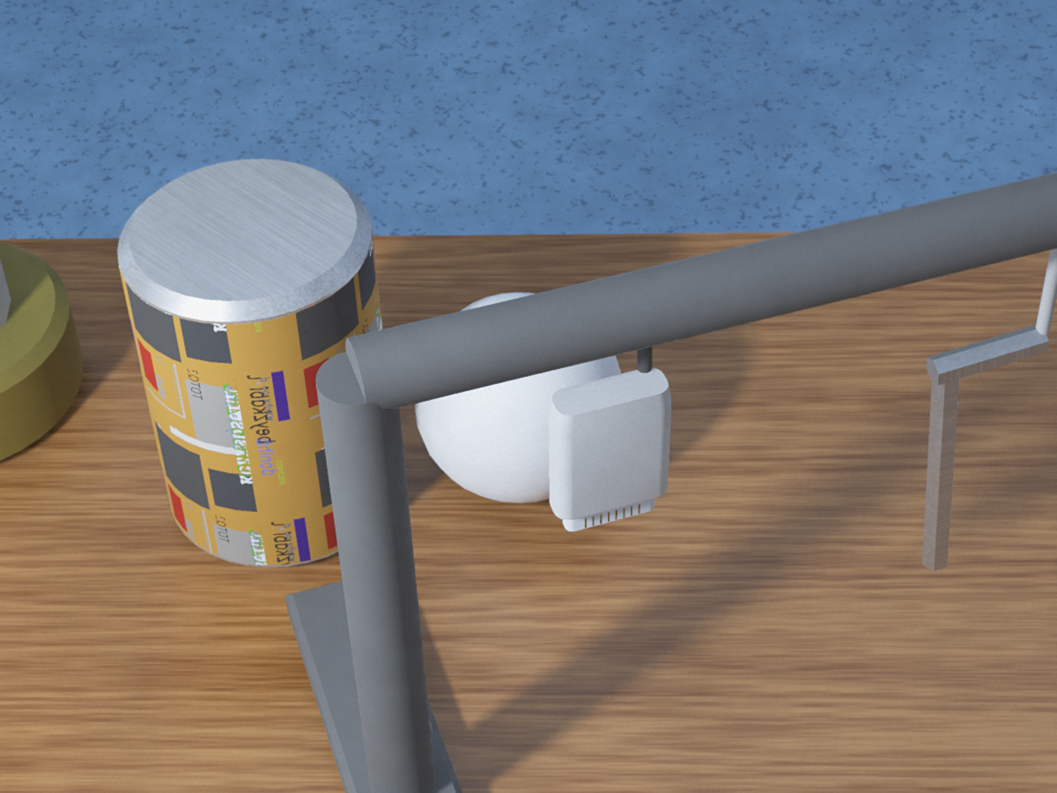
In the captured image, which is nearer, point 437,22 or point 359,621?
point 359,621

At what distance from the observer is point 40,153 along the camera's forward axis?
1949mm

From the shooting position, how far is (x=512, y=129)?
1957mm

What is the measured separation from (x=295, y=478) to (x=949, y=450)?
0.641 ft

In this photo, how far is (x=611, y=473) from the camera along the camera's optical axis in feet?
1.64

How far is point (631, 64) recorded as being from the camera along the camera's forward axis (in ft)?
6.67

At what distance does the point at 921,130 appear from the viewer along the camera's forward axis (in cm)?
193.9

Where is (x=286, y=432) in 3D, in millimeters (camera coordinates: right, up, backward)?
(-71, -10, -602)

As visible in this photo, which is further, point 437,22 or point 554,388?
point 437,22

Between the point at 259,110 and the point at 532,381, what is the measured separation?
142.5 cm

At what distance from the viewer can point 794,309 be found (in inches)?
19.03

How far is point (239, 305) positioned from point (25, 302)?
14.8 centimetres

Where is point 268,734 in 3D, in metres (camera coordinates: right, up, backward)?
(-0.076, -0.099, -0.598)

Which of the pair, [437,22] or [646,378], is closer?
[646,378]

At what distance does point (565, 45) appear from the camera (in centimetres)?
205.9

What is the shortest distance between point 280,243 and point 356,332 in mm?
34

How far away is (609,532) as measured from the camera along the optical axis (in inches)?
25.69
